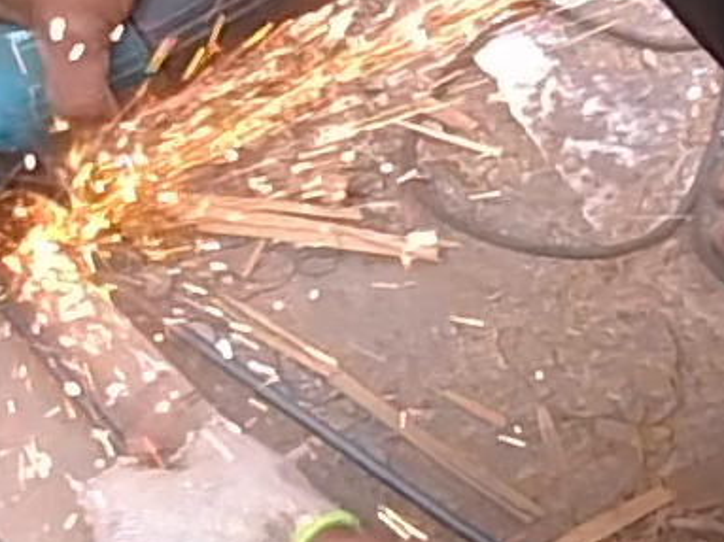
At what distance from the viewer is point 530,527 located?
0.550 meters

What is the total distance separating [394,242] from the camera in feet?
1.987

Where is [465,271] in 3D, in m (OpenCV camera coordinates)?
(0.060, 0.001, 0.600)

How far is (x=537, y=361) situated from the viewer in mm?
576

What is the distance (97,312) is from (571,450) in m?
0.253

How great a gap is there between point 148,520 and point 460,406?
0.205m

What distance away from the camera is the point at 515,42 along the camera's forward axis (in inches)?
24.75

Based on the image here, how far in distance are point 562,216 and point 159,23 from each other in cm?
24.4

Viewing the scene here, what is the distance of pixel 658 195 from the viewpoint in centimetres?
59.2

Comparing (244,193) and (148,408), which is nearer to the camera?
(148,408)

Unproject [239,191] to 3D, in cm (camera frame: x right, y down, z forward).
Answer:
(-6.7, -4.3, 61.0)

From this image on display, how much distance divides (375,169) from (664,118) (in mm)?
167

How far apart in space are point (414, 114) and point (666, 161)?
0.476 ft

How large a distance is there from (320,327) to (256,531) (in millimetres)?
197

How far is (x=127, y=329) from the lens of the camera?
52.4 centimetres

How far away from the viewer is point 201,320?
59.5 centimetres

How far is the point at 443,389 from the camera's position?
1.898ft

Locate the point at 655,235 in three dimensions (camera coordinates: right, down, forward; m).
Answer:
(0.162, -0.019, 0.583)

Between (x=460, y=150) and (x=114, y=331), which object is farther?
(x=460, y=150)

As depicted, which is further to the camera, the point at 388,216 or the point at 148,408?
the point at 388,216

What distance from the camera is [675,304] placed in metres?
0.576
